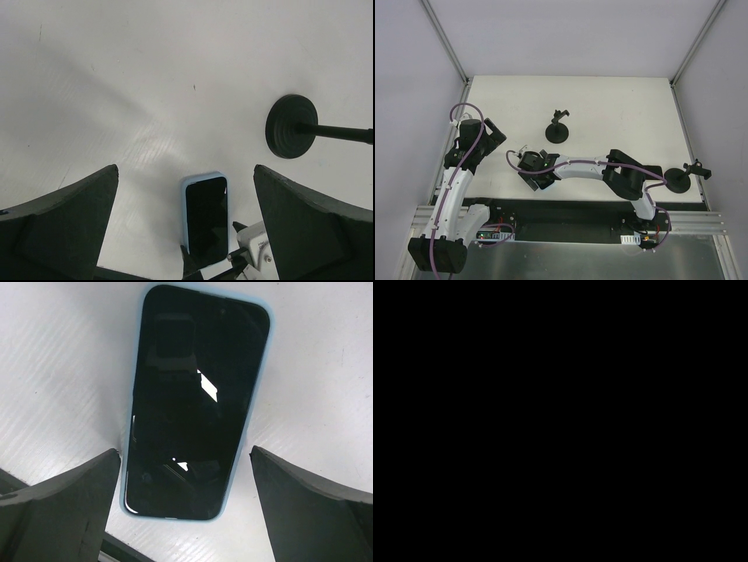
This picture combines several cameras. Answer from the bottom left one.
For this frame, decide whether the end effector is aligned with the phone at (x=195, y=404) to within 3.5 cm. Yes.
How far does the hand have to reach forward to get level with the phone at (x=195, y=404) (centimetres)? Approximately 2.0 cm.
